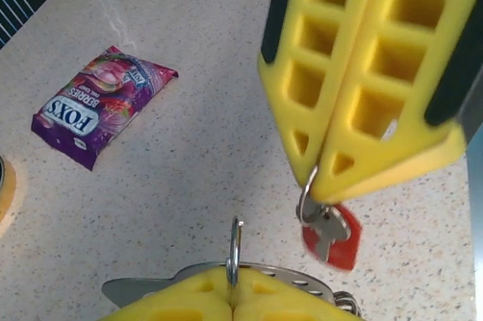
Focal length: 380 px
<question>Give three numbers, x, y, z, in cm: the position of the purple snack packet relative to the camera, with axes x forward, y left, z up.</question>
<answer>(44.7, 17.0, 4.6)</answer>
<question>Give three numbers, x, y, z, in cm: the position of the small red key tag relative to the camera, with axes x forward, y left, z up.</question>
<answer>(11.9, -3.6, -3.2)</answer>
